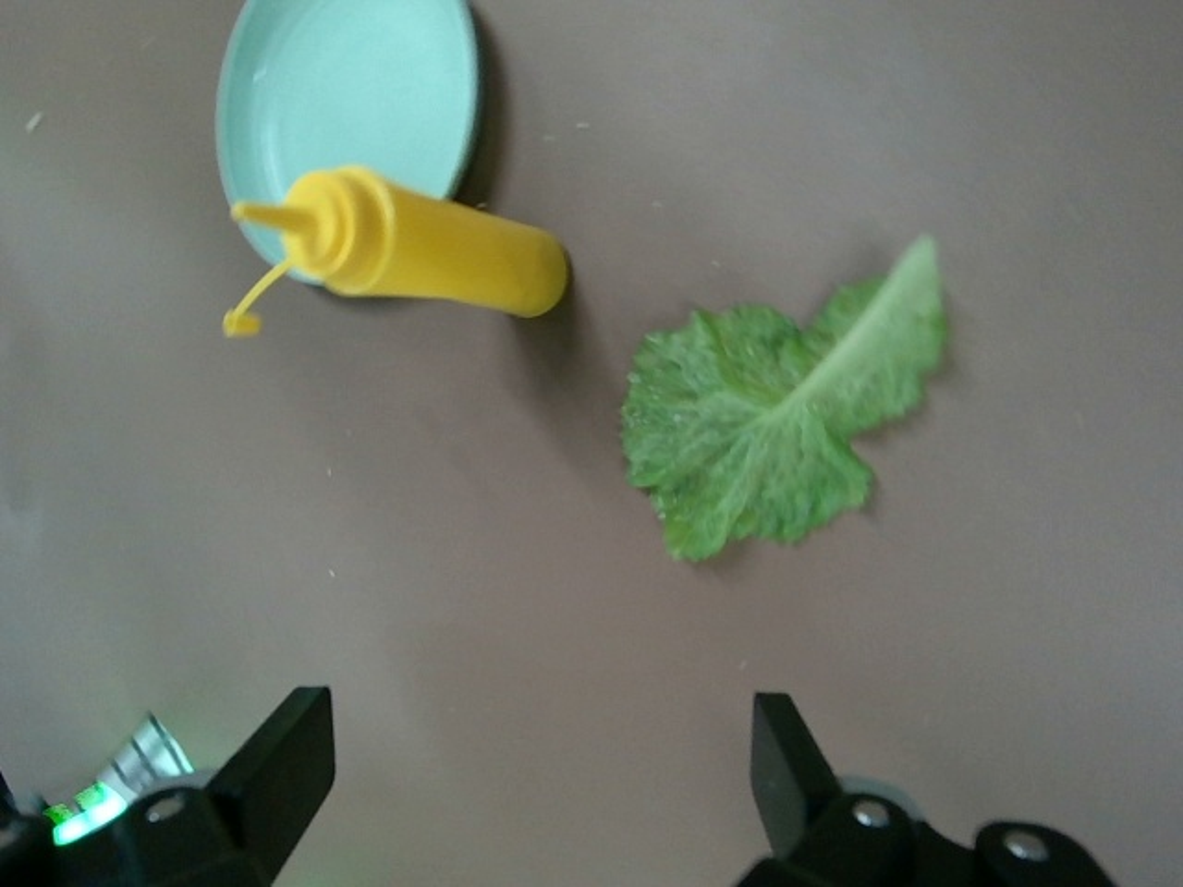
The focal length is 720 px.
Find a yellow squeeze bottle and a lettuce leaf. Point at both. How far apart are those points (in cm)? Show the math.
Yellow squeeze bottle: at (363, 235), depth ≈ 25.1 cm
Lettuce leaf: at (745, 405), depth ≈ 32.3 cm
Difference in the image plane ≈ 16.0 cm
Depth difference = 32.3 − 25.1 = 7.2 cm
Distance = √(difference in the image plane² + depth difference²) = √(16.0² + 7.2²) = 17.5 cm
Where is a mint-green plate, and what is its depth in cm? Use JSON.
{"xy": [329, 84], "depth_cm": 43.4}
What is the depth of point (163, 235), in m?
0.53
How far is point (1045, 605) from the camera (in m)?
0.29
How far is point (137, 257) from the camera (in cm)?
54.1
